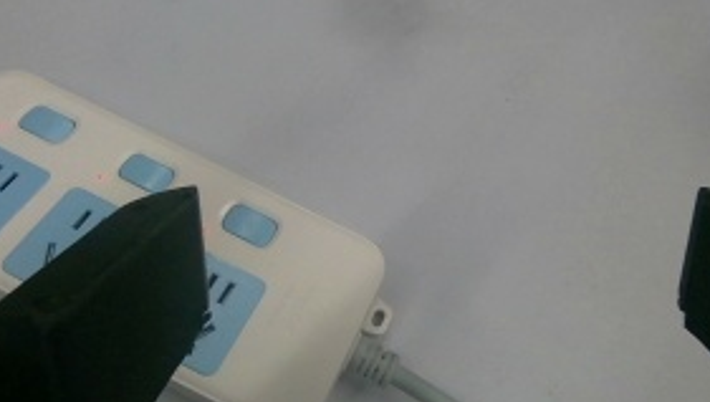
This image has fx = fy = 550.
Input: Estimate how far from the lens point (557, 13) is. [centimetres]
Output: About 31.7 cm from the camera.
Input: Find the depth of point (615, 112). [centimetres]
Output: The camera is 28.5 cm from point (615, 112).
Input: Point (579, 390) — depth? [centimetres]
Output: The camera is 21.0 cm from point (579, 390).
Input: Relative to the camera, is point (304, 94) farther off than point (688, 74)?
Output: No
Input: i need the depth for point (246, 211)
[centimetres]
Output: Around 19.9 cm.
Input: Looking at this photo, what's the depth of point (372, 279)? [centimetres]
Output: Around 19.2 cm.
